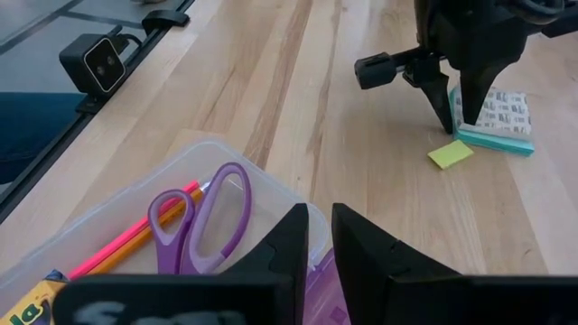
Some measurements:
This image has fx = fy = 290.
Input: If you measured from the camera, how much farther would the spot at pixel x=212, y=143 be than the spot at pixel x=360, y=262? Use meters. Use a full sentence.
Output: From the viewpoint, the spot at pixel x=212, y=143 is farther than the spot at pixel x=360, y=262 by approximately 0.207 m.
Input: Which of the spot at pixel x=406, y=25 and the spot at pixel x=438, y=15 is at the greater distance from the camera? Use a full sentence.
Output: Of the pair the spot at pixel x=406, y=25 and the spot at pixel x=438, y=15, the one farther out is the spot at pixel x=406, y=25.
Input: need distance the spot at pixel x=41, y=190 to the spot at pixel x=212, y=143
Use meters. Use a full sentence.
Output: The spot at pixel x=41, y=190 and the spot at pixel x=212, y=143 are 0.144 m apart.
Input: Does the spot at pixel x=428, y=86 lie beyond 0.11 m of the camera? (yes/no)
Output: Yes.
